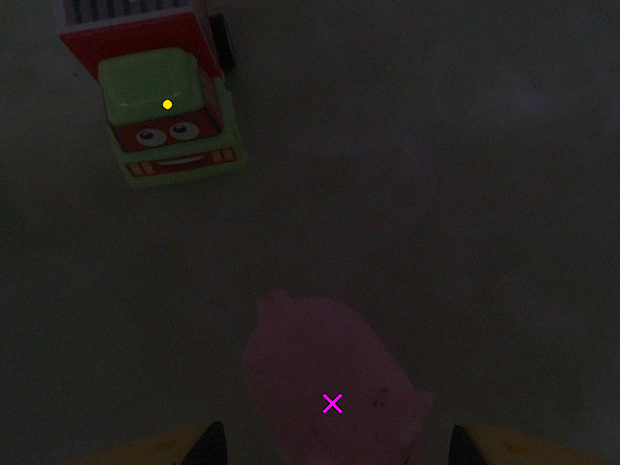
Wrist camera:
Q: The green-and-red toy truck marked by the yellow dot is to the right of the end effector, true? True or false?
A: false
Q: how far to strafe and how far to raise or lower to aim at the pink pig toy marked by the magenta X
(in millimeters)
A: 1 mm left and 9 mm up
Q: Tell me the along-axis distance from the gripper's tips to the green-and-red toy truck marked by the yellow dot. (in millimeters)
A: 28 mm
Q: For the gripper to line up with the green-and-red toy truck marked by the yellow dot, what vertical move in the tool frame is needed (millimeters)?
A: 58 mm up
